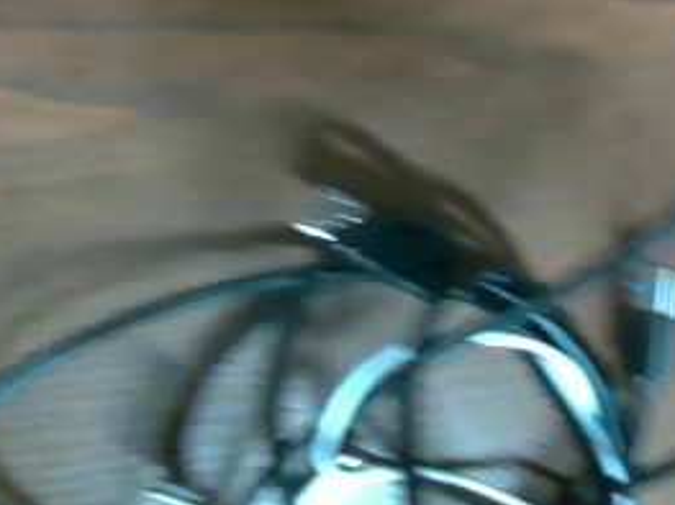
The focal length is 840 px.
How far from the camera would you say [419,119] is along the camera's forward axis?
224 mm

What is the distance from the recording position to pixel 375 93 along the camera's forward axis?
223mm

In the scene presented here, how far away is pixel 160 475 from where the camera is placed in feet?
0.74

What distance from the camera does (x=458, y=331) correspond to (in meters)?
0.22

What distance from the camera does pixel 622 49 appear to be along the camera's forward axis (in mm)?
226

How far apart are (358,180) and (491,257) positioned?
0.04 meters

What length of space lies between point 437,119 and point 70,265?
0.10 m

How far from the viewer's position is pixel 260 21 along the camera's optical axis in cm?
22.0

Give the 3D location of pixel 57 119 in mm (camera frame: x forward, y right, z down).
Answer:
(219, -70, -33)

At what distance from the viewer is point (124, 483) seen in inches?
8.84

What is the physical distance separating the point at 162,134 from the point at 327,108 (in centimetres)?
4.3

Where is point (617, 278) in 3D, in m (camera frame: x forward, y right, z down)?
(0.230, 0.078, 0.007)

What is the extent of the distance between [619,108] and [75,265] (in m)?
0.15

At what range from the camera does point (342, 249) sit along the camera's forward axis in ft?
0.73

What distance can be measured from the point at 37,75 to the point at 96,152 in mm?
23

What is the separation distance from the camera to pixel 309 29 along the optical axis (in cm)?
22.1

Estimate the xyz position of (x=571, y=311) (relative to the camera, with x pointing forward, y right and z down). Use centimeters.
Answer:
(22.9, 6.5, 1.7)

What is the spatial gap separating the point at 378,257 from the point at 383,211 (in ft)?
0.04
